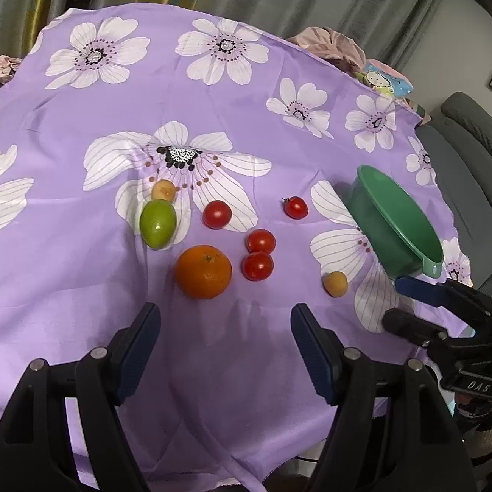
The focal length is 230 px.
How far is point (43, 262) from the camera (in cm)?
14.8
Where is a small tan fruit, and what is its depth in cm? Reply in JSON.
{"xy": [163, 190], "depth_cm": 21.7}
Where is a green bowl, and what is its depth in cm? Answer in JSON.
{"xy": [403, 238], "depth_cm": 22.0}
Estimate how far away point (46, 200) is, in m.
0.18
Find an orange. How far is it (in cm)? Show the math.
Position in the image: (203, 270)
Edge pixels: (174, 272), (231, 272)
Size in the image = 231 - 174 = 57 px
Actual size: about 4.3 cm
Depth = focal length * actual size / size in the image = 230 * 4.3 / 57 = 17.4 cm
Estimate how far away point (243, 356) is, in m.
0.17
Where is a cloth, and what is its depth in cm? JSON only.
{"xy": [43, 265], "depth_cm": 14.6}
